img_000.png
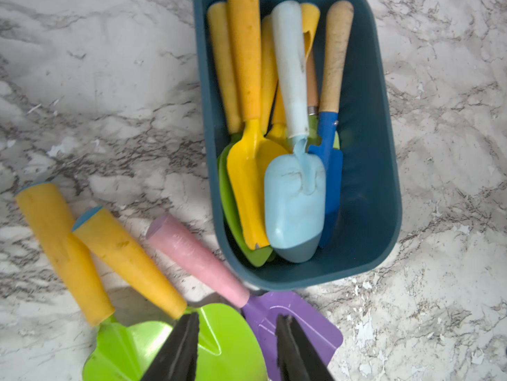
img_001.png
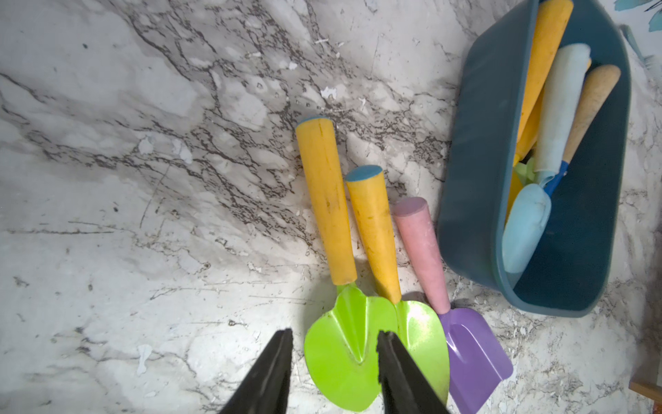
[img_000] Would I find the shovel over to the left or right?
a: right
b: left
b
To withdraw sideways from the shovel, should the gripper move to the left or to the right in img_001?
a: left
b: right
a
